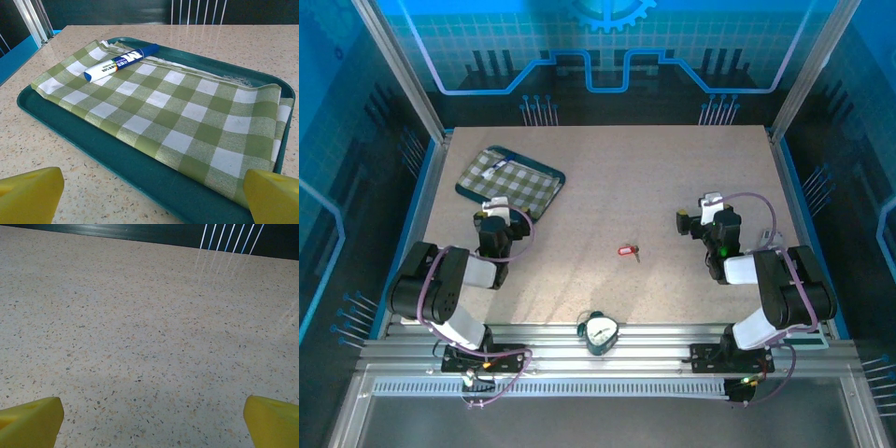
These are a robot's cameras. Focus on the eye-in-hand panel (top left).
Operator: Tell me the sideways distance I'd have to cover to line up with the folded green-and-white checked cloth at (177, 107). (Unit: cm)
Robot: Right: 3.0 centimetres.
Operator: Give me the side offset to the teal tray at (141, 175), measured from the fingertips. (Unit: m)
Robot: Left: 0.010 metres.
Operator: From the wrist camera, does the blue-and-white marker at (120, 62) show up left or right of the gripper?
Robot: Left.
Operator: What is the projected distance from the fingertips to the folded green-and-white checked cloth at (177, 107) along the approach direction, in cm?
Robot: 13.0 centimetres.
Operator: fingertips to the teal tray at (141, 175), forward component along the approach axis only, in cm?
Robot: 5.2 centimetres.
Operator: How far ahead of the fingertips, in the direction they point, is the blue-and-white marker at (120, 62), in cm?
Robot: 20.7 centimetres.
